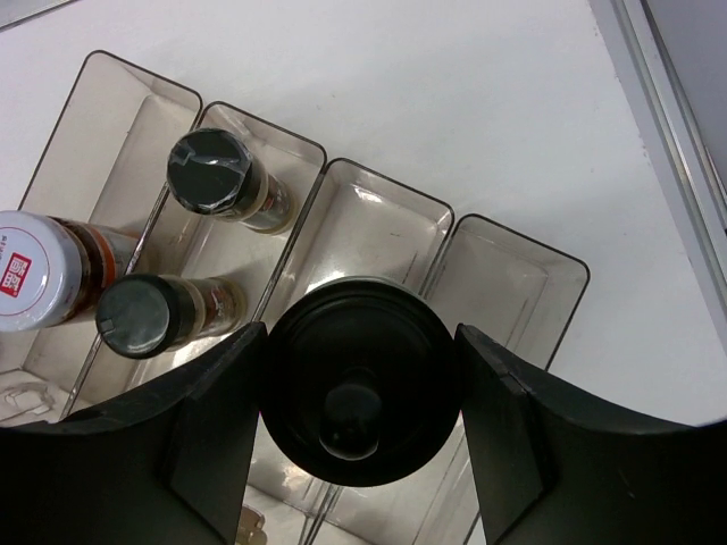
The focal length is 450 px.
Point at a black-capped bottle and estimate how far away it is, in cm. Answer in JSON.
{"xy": [361, 397], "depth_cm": 10.2}
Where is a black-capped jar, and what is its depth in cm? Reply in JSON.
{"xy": [364, 330], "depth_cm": 12.2}
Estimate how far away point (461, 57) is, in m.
0.31
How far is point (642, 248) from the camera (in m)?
0.29
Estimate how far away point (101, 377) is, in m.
0.27
